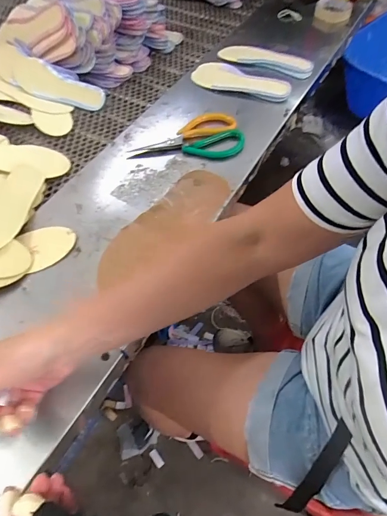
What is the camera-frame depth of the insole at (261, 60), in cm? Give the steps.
Edge pixels: (220, 49), (312, 71)
Actual size parallel to the image plane ≈ 19.4 cm
Size in pixels = sqrt((312 - 220)^2 + (71 - 49)^2) = 95 px
Focal length ≈ 330 px
Distance from the camera = focal length * actual size / size in pixels = 330 * 19.4 / 95 = 67.4 cm
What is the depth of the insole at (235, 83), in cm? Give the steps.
Edge pixels: (192, 71), (291, 90)
Actual size parallel to the image plane ≈ 19.5 cm
Size in pixels = sqrt((291 - 192)^2 + (90 - 71)^2) = 101 px
Distance from the camera = focal length * actual size / size in pixels = 330 * 19.5 / 101 = 63.7 cm
